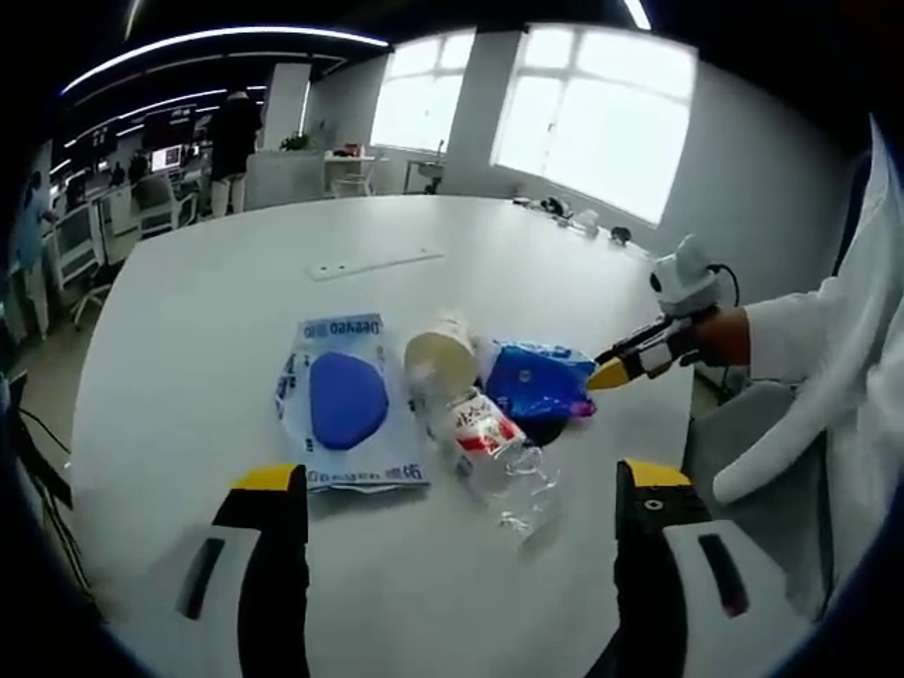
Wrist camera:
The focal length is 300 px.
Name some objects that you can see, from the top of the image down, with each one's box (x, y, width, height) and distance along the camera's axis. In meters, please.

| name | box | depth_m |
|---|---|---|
| green potted plant | [280, 133, 31, 18] | 2.541 |
| gray office chair | [246, 151, 79, 59] | 1.156 |
| white power strip | [307, 247, 138, 34] | 0.504 |
| blue and white package | [275, 314, 153, 179] | 0.246 |
| white paper cup | [404, 316, 73, 84] | 0.272 |
| blue and white package | [480, 340, 116, 80] | 0.307 |
| dark blue oval object | [309, 352, 79, 99] | 0.259 |
| clear plastic bottle | [410, 366, 149, 172] | 0.190 |

